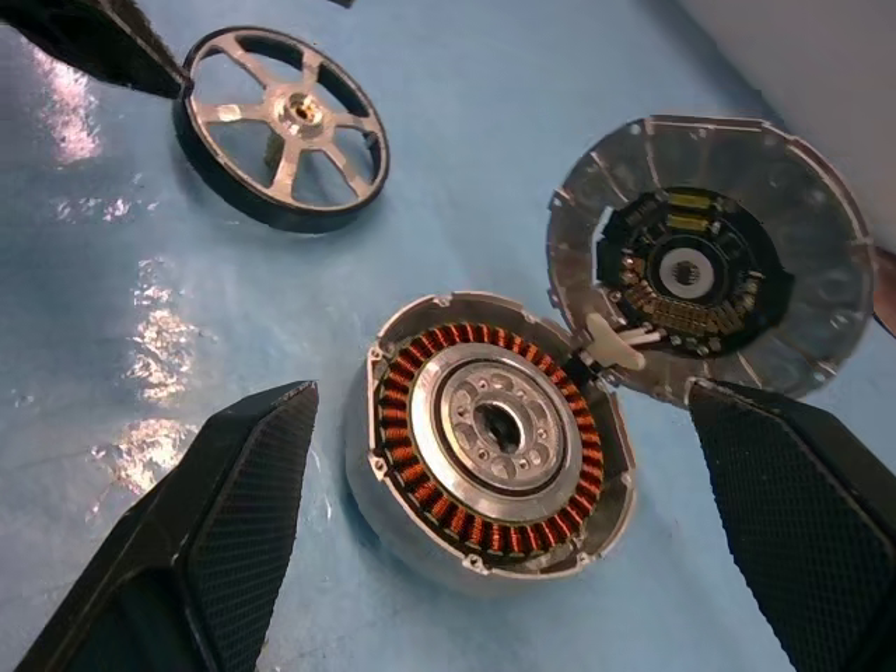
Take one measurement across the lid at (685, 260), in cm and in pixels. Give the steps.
True size ≈ 9.1 cm
Edge pixels: (548, 260), (872, 260)
Apparent size = 872 − 548 = 324 px
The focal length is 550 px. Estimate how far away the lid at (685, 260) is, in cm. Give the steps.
Distance from the camera = focal length × true size ÷ apparent size = 550 × 9.1 ÷ 324 = 15.4 cm
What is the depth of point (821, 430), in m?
0.07
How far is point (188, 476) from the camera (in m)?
0.07
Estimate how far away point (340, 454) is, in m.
0.18
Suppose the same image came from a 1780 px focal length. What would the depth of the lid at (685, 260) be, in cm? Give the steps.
Distance from the camera = focal length × true size ÷ apparent size = 1780 × 9.1 ÷ 324 = 50.0 cm
